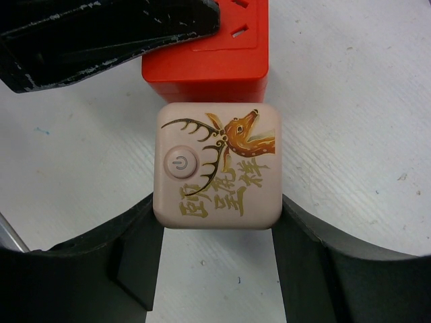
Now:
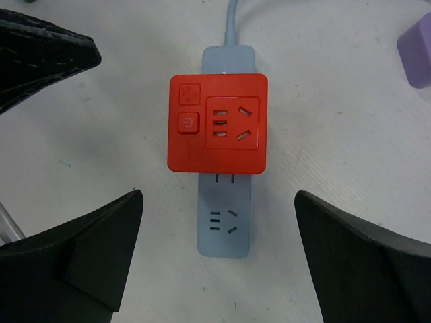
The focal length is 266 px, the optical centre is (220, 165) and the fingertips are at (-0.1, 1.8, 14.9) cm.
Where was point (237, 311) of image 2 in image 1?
[241, 286]
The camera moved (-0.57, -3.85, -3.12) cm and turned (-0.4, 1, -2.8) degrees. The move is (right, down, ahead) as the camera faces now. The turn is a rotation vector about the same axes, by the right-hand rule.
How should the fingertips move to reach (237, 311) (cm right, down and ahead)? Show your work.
Match in image 1: (241, 286)
Lens distortion: small
Corrected for the turn = (241, 286) rotated by (0.4, -1, 2.8) degrees = (230, 284)
Disparity in y = 284 - 311 = -27 px
Pixels from centre = 284 - 165 = 119 px
Depth = (focal length * move down - pixels from centre * move ahead) / disparity = (266 * (-3.85) - 119 * (-3.12)) / (-27) = (-1024.1 - (-371.28)) / (-27) = -652.82 / (-27) = 24.2 cm
Right of the camera = (x - centre x) * depth / focal length = (237 - 220) * 24.2 / 266 = 1.5 cm
Down from the camera = (y - centre y) * depth / focal length = (311 - 165) * 24.2 / 266 = 13.3 cm
Offset = (right, down, depth) - fingertips = (1.5, 13.3, 24.2) - (-0.1, 1.8, 14.9) = (1.6, 11.5, 9.3) cm
Between the fingers? no
